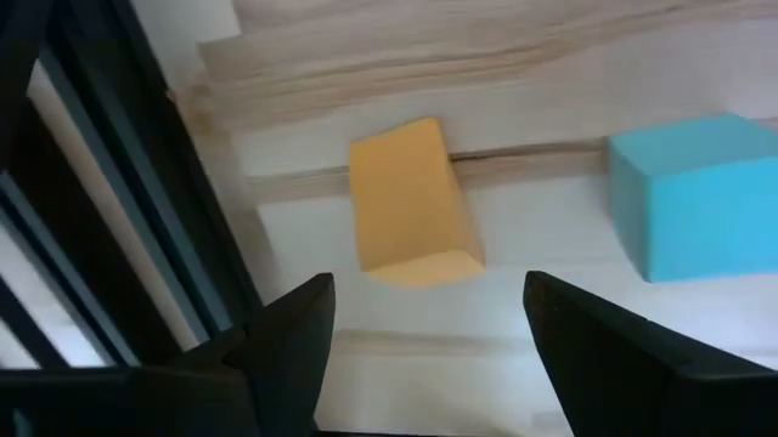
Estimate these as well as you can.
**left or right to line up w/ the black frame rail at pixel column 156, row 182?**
Left.

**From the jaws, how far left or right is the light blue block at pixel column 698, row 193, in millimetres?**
Right by 57 mm.

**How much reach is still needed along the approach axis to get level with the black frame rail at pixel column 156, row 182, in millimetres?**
33 mm.

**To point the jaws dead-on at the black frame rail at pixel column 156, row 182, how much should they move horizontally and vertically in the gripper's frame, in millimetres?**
Left by 91 mm, up by 23 mm.

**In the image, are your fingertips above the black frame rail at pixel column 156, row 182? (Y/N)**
N.

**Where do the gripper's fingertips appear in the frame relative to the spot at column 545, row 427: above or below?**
Above.

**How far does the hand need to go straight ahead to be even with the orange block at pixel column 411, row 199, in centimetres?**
1.1 cm.

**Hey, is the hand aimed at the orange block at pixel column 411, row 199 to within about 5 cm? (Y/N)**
Y.

